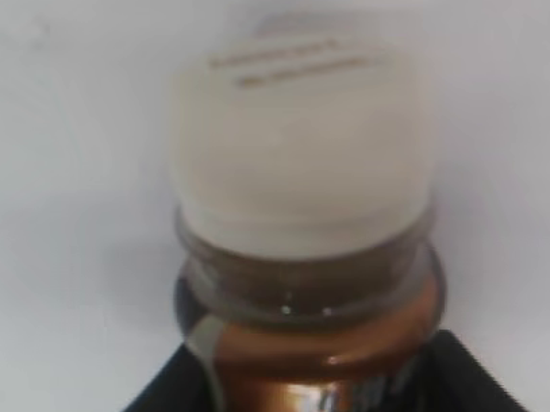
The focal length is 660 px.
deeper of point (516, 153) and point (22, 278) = Point (22, 278)
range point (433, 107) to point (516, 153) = 1.7 centimetres
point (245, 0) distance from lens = 10.2 centimetres
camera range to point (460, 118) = 10.8 centimetres
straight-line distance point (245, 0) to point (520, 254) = 6.7 centimetres
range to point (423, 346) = 10.5 centimetres
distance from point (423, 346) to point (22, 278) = 8.2 centimetres
